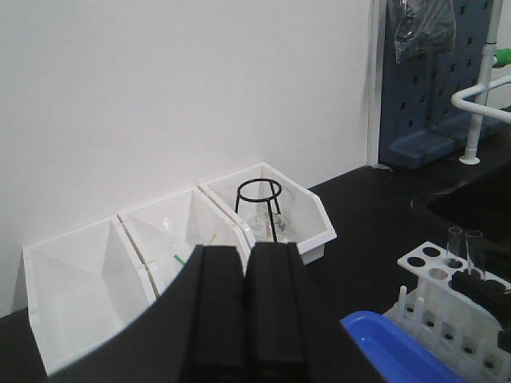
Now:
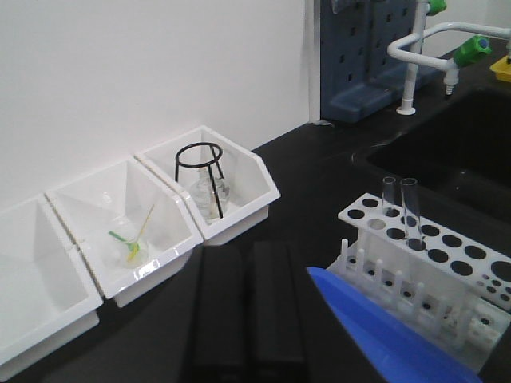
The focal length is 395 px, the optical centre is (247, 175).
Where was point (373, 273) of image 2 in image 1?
[432, 324]
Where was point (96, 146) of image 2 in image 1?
[166, 175]
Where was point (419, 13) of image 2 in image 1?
[485, 66]
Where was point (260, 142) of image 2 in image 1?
[317, 181]
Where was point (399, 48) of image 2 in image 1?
[463, 98]
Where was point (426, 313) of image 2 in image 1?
[488, 373]
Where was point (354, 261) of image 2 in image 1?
[412, 310]
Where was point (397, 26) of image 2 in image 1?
[461, 76]
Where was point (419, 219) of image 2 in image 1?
[484, 273]
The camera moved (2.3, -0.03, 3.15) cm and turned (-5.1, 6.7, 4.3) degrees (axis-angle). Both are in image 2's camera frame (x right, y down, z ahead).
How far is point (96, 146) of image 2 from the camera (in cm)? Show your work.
Same point in image 1: (166, 175)
Lens distortion: small
With the camera's turn undone = (166, 175) rotated by (5.1, -6.7, -4.3) degrees = (115, 147)
Parallax in x = 115 − 96 = 19 px
Pixels from centre = 115 − 247 = -132 px
Depth = (focal length × move right − pixels from centre × move ahead) ÷ parallax = (395 × 2.3 − (-132) × 3.15) ÷ 19 = (908.5 − (-415.8)) ÷ 19 = 1324.3 ÷ 19 = 69.7 cm
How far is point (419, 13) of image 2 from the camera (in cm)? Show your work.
Same point in image 1: (485, 66)
Lens distortion: small
With the camera's turn undone = (485, 66) rotated by (5.1, -6.7, -4.3) degrees = (422, 19)
Parallax in y = 19 − 13 = 6 px, too small to triangulate
Depth by eye ≈ 86.9 cm
